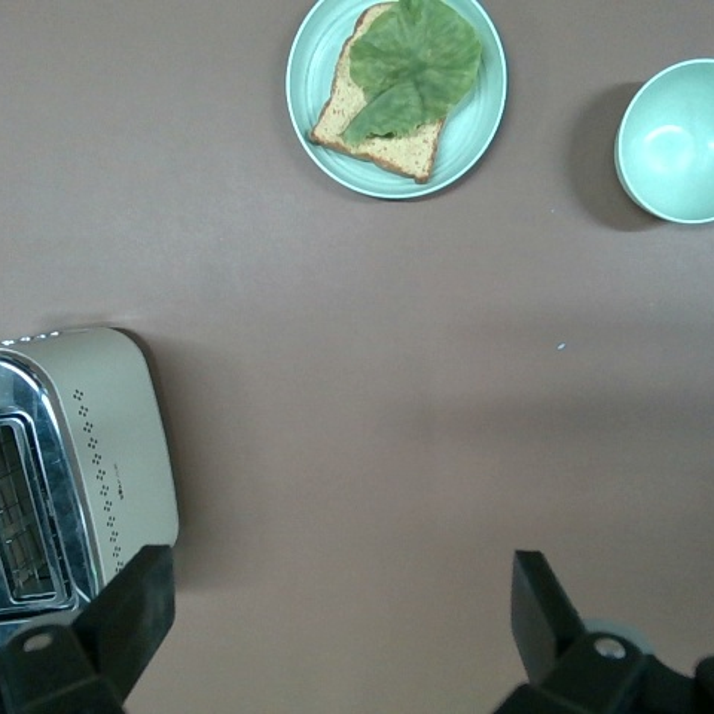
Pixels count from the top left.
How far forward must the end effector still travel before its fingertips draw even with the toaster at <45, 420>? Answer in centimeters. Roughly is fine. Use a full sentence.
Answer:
Counting only the direction the gripper points, the toaster at <45, 420> is ahead of the jaw tips by 25 centimetres.
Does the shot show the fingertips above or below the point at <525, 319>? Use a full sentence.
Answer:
In the shot, the fingertips are below the point at <525, 319>.
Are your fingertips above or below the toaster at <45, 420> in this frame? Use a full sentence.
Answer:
The fingertips appear below the toaster at <45, 420> in the frame.
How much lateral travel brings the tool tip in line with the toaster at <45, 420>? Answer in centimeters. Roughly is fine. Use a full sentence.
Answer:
The side-to-side move that centers the gripper on the toaster at <45, 420> is 23 centimetres left.
